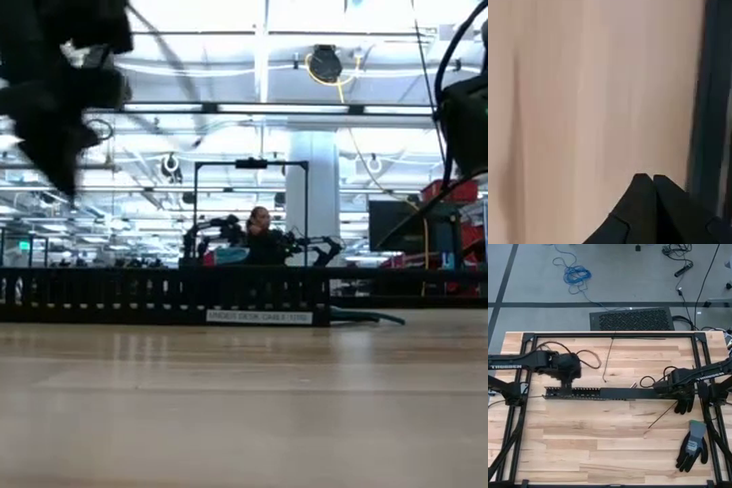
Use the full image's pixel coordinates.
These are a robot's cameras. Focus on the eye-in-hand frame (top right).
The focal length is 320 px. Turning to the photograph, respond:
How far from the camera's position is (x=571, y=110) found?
22.7cm

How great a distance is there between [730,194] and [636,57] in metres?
0.11

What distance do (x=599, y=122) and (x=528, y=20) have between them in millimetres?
88

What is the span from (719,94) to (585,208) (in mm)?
119

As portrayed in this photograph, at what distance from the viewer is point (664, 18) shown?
0.21m

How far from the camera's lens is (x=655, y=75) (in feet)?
0.70

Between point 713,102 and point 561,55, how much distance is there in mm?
108

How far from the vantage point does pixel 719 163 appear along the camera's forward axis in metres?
0.20

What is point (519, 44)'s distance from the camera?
0.771 feet

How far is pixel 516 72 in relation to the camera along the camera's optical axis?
0.23 metres

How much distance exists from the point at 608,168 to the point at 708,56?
0.327 feet

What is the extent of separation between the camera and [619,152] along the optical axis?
21.9cm

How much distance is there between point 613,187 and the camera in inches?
8.65

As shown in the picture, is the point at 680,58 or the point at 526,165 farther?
the point at 526,165

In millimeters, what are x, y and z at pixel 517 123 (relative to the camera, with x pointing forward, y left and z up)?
(235, 66, -2)

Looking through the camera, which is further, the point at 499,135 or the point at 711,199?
the point at 499,135

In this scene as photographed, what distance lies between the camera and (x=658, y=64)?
214 mm

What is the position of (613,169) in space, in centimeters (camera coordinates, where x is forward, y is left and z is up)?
(22.0, -0.3, -3.3)

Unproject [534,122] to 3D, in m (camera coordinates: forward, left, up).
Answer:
(0.232, 0.053, -0.001)

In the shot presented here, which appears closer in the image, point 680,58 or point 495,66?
point 680,58

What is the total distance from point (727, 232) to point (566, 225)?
178 mm
